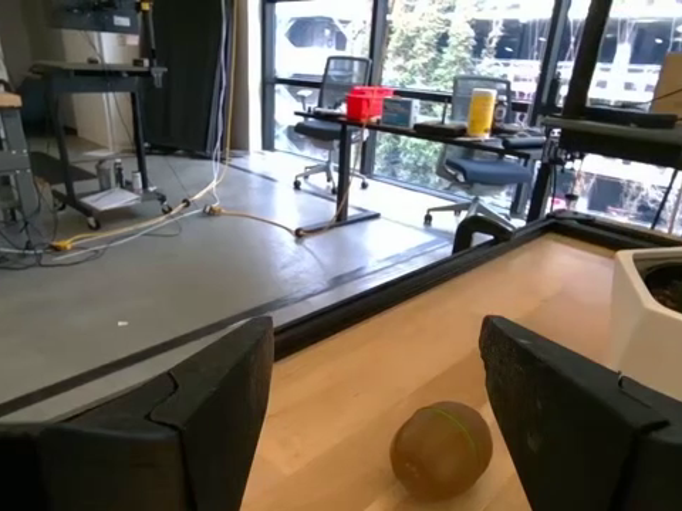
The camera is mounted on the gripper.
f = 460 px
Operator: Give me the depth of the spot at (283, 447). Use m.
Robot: The camera is 0.299m from the spot at (283, 447).
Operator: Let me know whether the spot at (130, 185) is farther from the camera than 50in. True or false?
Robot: True.
